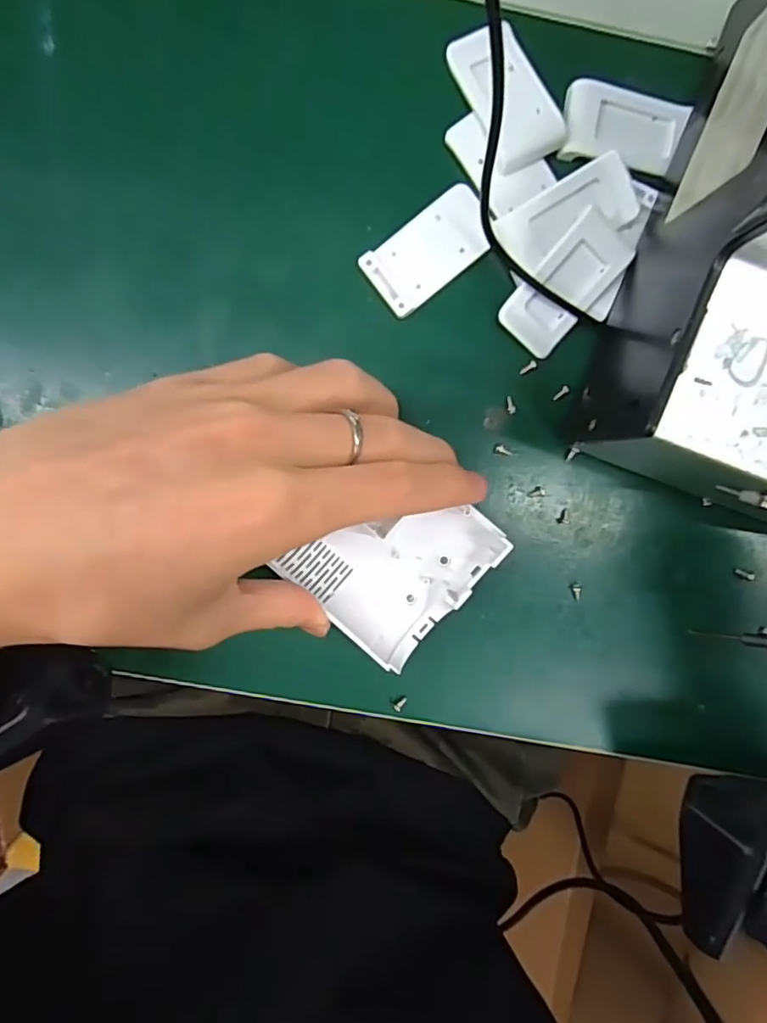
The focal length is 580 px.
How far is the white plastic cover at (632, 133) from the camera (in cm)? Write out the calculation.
Endpoints: (563, 111), (683, 132)
Real size ≈ 4.9 cm
Apparent size = √((683 − 563)² + (132 − 111)²) = 122 px
Distance = focal length × real size ÷ apparent size = 580 × 4.9 ÷ 122 = 23.3 cm
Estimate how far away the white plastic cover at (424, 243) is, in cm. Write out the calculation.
Endpoints: (371, 284), (479, 201)
Real size ≈ 5.5 cm
Apparent size = √((479 − 371)² + (284 − 201)²) = 136 px
Distance = focal length × real size ÷ apparent size = 580 × 5.5 ÷ 136 = 23.5 cm
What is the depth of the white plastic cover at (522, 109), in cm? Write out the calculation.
Endpoints: (476, 30), (538, 160)
Real size ≈ 5.7 cm
Apparent size = √((538 − 476)² + (160 − 30)²) = 144 px
Distance = focal length × real size ÷ apparent size = 580 × 5.7 ÷ 144 = 23.0 cm
